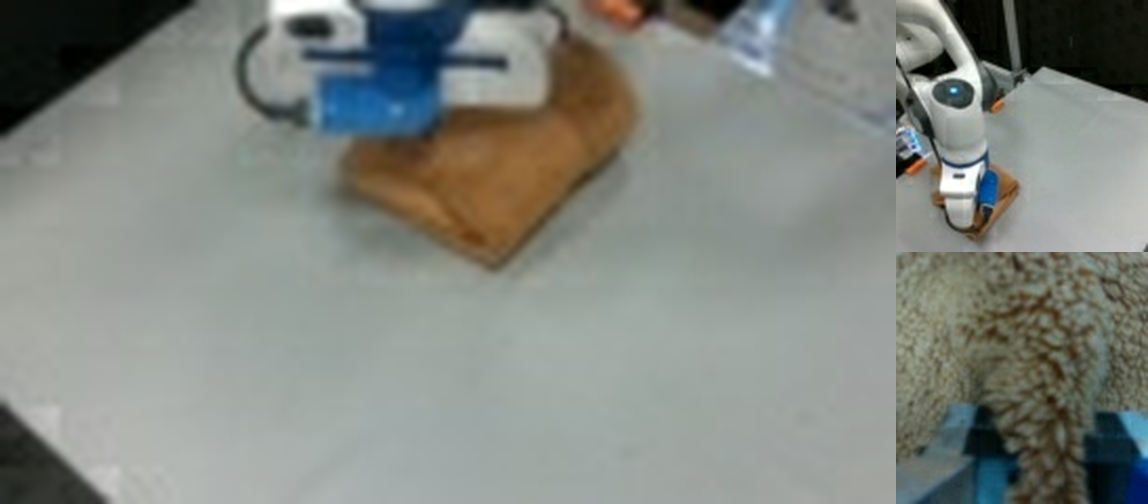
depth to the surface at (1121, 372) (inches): 5.7
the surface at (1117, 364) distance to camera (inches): 5.7
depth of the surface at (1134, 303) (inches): 5.6
